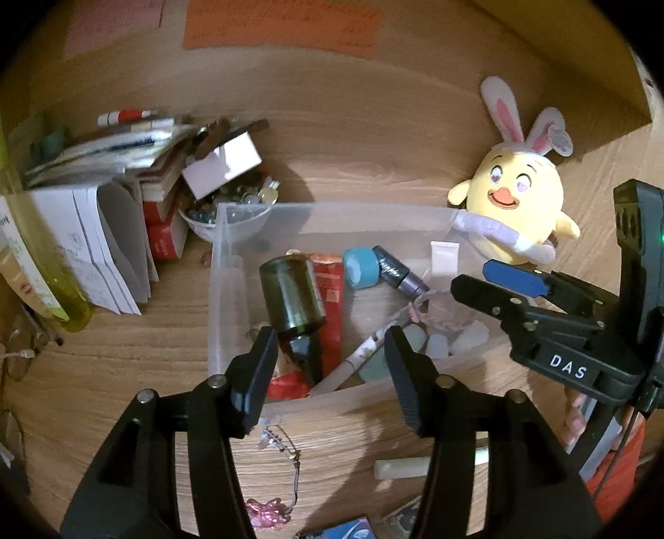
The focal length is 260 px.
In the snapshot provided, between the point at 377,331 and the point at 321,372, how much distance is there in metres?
0.06

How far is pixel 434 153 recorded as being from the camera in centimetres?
32.7

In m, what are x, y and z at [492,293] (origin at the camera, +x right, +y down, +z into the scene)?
(0.098, 0.016, 0.133)

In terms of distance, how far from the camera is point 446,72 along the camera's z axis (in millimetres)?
234

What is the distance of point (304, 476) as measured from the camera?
130mm

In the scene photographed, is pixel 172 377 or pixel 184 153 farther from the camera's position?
pixel 184 153

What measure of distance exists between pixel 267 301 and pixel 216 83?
23.6 cm

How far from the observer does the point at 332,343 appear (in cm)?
19.6

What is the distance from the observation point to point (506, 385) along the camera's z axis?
0.20 meters

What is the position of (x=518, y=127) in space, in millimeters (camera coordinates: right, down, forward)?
(275, -207, 256)

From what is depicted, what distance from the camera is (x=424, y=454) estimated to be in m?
0.15

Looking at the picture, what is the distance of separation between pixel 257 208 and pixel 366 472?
222 mm

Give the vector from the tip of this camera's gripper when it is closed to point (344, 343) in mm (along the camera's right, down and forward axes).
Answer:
(11, 29, 79)

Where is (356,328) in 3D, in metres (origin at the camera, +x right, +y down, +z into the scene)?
(0.022, 0.053, 0.223)

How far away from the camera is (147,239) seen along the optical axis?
0.621 ft

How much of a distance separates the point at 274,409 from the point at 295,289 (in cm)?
8.7

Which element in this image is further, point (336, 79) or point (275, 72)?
point (336, 79)

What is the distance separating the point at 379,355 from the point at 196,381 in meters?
0.15

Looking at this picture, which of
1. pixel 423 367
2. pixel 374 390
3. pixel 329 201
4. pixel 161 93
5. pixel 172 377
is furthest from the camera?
pixel 329 201

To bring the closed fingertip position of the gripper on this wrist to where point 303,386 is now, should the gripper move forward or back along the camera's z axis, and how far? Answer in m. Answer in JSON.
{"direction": "forward", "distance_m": 0.038}

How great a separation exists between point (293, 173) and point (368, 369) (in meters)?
0.25

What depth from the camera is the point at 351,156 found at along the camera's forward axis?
12.13 inches

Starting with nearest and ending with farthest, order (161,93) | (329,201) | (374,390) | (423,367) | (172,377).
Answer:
(423,367)
(374,390)
(172,377)
(161,93)
(329,201)

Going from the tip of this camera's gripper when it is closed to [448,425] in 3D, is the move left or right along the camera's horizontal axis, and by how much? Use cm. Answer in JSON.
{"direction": "right", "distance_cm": 3.1}

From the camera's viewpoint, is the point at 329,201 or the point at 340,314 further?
the point at 329,201

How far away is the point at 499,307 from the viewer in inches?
4.92

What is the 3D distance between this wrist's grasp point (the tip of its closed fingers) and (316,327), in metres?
0.04
